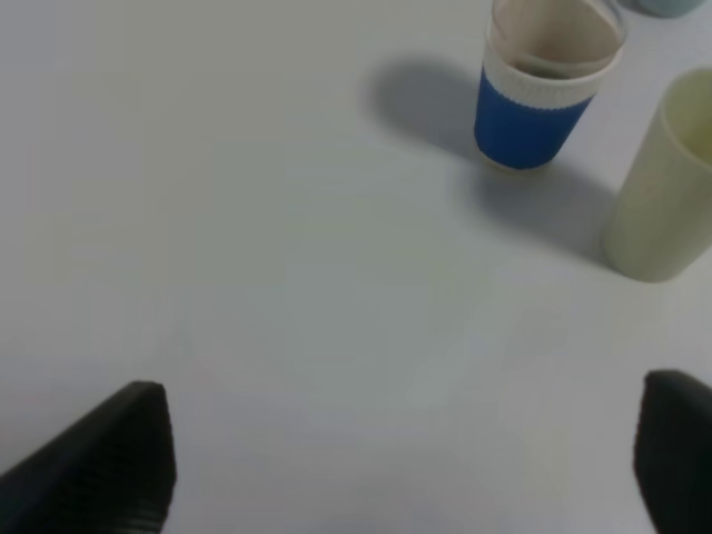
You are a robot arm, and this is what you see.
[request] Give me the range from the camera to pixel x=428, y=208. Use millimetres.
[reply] 423 millimetres
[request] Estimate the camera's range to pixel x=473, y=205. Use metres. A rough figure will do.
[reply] 0.43 metres
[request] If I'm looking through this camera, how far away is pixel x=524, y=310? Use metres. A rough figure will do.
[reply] 0.38 metres
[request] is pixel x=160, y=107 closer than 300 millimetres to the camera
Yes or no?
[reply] no
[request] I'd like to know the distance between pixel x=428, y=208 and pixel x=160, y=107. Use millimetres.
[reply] 201 millimetres
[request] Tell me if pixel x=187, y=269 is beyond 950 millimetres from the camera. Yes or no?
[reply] no
